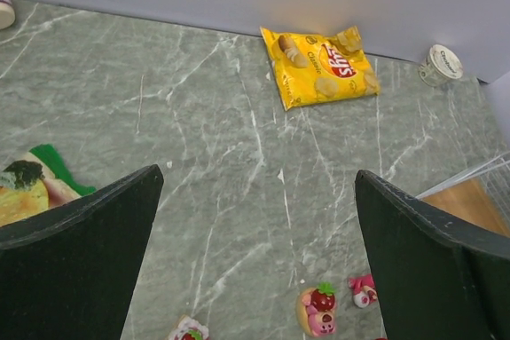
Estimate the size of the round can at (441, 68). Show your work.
Physical span: about 9.4 cm
Edges: (432, 86), (452, 51)
Apparent span = sqrt((452 - 432)^2 + (86 - 51)^2) = 40 px
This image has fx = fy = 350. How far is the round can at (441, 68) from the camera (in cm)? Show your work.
Distance from the camera = focal length * physical span / apparent span = 350 * 9.4 / 40 = 82.2 cm
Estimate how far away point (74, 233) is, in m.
0.09
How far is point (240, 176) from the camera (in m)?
0.54
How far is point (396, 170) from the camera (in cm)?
66.2
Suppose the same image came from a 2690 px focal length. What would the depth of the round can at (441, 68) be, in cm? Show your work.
Distance from the camera = focal length * physical span / apparent span = 2690 * 9.4 / 40 = 632.1 cm
